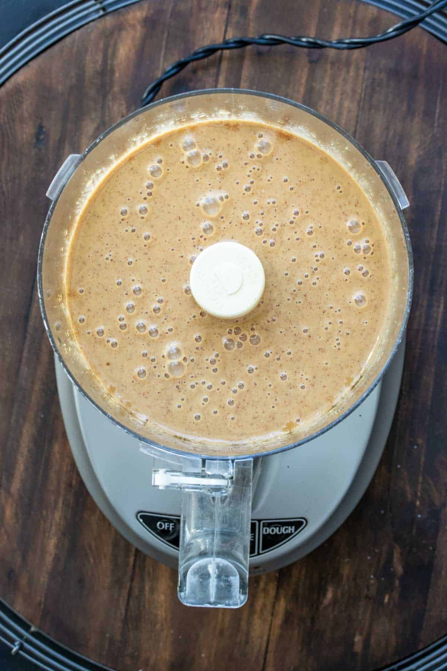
**Question:** Please work out how wide the food processor is.
A. 101 mm B. 53 mm C. 191 mm
**Answer:** C.

**Question:** 300 mm of clearance, enough for the creamy batter near (289,312)?
A. Yes B. No
**Answer:** A.

**Question:** The food processor bowl width?
A. 197 mm B. 106 mm
**Answer:** A.

**Question:** Distance from the creamy batter near (289,312) to the food processor bowl near (170,451)?
A. 39 mm B. 24 mm C. 63 mm D. 101 mm
**Answer:** D.

**Question:** will need to grip the white center cap, how wide is it
A. 41 mm B. 25 mm
**Answer:** A.

**Question:** Okay, and how long is the food processor bowl?
A. 127 mm B. 287 mm C. 431 mm D. 191 mm
**Answer:** B.

**Question:** please estimate depth for the food processor bowl
A. 524 mm B. 319 mm
**Answer:** A.

